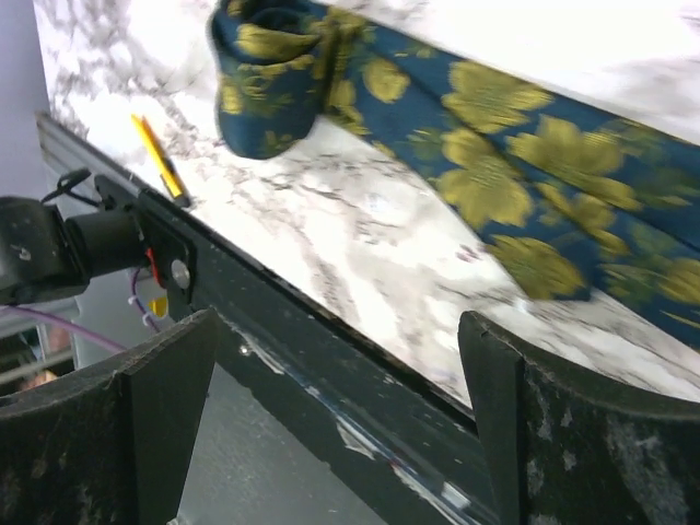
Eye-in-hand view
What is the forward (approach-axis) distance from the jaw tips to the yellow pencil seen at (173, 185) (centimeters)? about 21.1 cm
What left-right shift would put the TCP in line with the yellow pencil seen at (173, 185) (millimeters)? 149 mm to the left
